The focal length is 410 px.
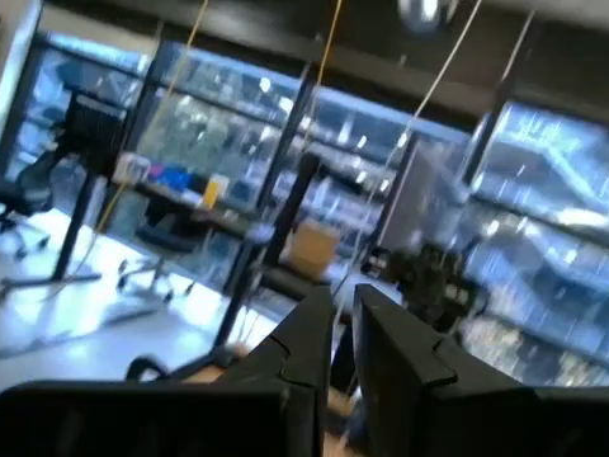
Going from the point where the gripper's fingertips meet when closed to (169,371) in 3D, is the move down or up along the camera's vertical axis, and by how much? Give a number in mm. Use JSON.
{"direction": "down", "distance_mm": 247}

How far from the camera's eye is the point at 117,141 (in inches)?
94.92

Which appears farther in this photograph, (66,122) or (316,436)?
(66,122)

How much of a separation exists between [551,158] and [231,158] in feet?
8.545

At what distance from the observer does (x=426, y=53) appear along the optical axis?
121.14 inches

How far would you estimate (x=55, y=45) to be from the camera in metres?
4.228

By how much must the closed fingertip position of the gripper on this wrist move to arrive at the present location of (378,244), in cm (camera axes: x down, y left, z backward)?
(2.2, -18.8, -98.9)

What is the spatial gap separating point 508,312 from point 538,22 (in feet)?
6.958

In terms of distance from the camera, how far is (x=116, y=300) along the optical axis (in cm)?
323.4

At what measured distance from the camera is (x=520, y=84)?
114.37 inches

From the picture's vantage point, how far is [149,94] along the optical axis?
3.965m

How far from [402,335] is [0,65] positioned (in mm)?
5172

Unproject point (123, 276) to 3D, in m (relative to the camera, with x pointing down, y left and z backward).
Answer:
(0.428, 1.623, -3.663)

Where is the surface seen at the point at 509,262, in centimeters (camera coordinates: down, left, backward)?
(26.2, -159.0, -318.0)

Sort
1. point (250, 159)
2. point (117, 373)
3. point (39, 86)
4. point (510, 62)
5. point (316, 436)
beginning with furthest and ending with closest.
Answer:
point (39, 86), point (250, 159), point (510, 62), point (117, 373), point (316, 436)

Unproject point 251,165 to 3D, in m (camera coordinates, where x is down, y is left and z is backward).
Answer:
(-0.565, 0.476, -3.714)

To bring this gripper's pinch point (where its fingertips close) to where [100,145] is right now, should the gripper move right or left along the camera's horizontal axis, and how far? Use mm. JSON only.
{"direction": "left", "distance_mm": 1231}

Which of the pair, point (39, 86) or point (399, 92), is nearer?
point (399, 92)

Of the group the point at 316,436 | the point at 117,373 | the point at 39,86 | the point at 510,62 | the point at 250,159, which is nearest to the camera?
the point at 316,436

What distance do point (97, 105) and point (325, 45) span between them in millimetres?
1831

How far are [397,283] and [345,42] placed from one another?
3.076 metres

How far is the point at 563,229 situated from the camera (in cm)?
304.6

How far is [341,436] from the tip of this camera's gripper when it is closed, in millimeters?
793

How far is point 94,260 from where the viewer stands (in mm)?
3754

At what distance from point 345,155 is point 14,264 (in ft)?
9.025

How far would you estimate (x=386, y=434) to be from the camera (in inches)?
2.94

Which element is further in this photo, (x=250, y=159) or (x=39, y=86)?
(x=39, y=86)
